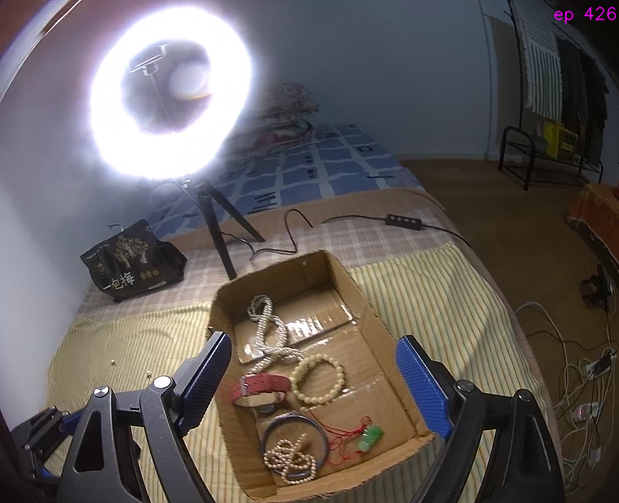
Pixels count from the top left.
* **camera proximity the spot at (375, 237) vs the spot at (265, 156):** the spot at (375, 237)
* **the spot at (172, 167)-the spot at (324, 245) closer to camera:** the spot at (172, 167)
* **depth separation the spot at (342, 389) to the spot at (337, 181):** 41.7 centimetres
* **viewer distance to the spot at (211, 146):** 29.7 centimetres
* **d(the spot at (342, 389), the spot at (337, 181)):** 56.7 centimetres
